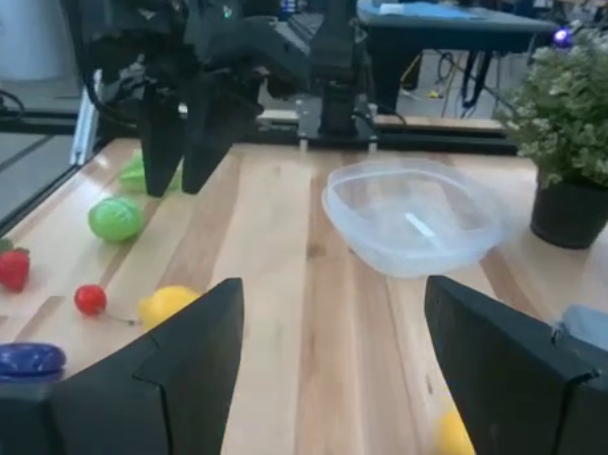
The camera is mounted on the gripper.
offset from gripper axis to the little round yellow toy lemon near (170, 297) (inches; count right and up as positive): [-4.1, -4.4]
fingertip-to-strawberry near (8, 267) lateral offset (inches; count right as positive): -10.2
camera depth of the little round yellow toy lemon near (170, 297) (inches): 12.6
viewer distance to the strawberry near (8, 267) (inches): 14.6
